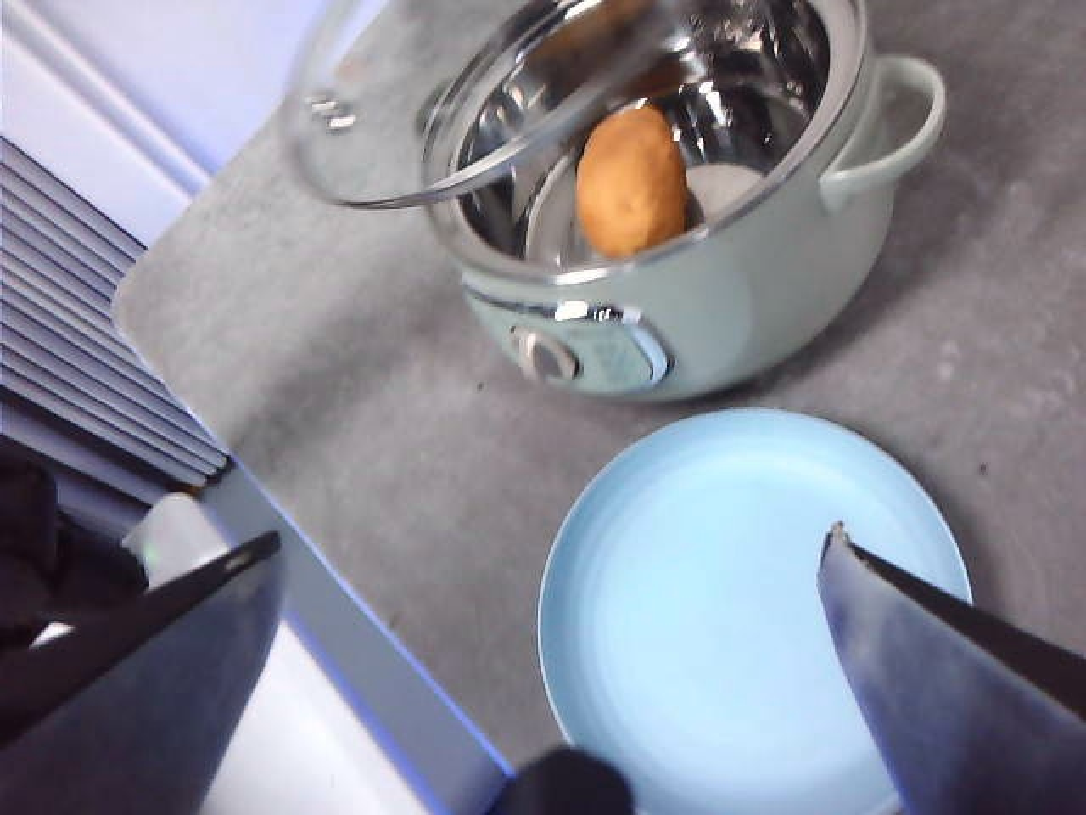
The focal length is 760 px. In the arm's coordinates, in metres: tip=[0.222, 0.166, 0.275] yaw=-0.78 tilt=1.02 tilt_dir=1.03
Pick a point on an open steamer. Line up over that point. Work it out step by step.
Open steamer: pixel (715, 272)
Spot straight below the gripper: (768, 785)
Offset right in the picture ~ 0.022 m (measured in the arm's xy plane; from this camera angle, the point appears left of the landing spot)
Offset up in the picture ~ 0.191 m
Picture right, in the arm's axes = (cos(yaw), sin(yaw)) = (cos(-0.78), sin(-0.78)) = (0.711, -0.703)
Picture up, in the arm's axes = (-sin(yaw), cos(yaw)) = (0.703, 0.711)
Move = offset right * picture right + offset up * picture up = 0.022 * (0.711, -0.703) + 0.191 * (0.703, 0.711) = (0.150, 0.120) m
Target = tip + move = (0.222, 0.166) + (0.150, 0.120) = (0.372, 0.286) m
Distance to move = sqrt(0.150**2 + 0.120**2) = 0.192 m
Lined up before moving (within 0.02 m)? 0.192 >= 0.02, so no
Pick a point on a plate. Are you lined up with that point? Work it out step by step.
Plate: pixel (747, 612)
Spot straight below the gripper: (768, 785)
Offset right in the picture ~ 0.002 m
Offset up in the picture ~ 0.075 m
Picture right, in the arm's axes = (cos(yaw), sin(yaw)) = (cos(-0.78), sin(-0.78)) = (0.711, -0.703)
Picture up, in the arm's axes = (-sin(yaw), cos(yaw)) = (0.703, 0.711)
Move = offset right * picture right + offset up * picture up = 0.002 * (0.711, -0.703) + 0.075 * (0.703, 0.711) = (0.054, 0.052) m
Target = tip + move = (0.222, 0.166) + (0.054, 0.052) = (0.276, 0.218) m
Distance to move = sqrt(0.054**2 + 0.052**2) = 0.075 m
Lined up (within 0.02 m)? 0.075 >= 0.02, so no
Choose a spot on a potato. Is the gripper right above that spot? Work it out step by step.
Potato: pixel (632, 179)
Spot straight below the gripper: (768, 785)
Offset right in the picture ~ -0.013 m
Offset up in the picture ~ 0.274 m
Picture right, in the arm's axes = (cos(yaw), sin(yaw)) = (cos(-0.78), sin(-0.78)) = (0.711, -0.703)
Picture up, in the arm's axes = (-sin(yaw), cos(yaw)) = (0.703, 0.711)
Move = offset right * picture right + offset up * picture up = -0.013 * (0.711, -0.703) + 0.274 * (0.703, 0.711) = (0.183, 0.204) m
Target = tip + move = (0.222, 0.166) + (0.183, 0.204) = (0.405, 0.370) m
Distance to move = sqrt(0.183**2 + 0.204**2) = 0.274 m
Lined up (within 0.02 m)? 0.274 >= 0.02, so no
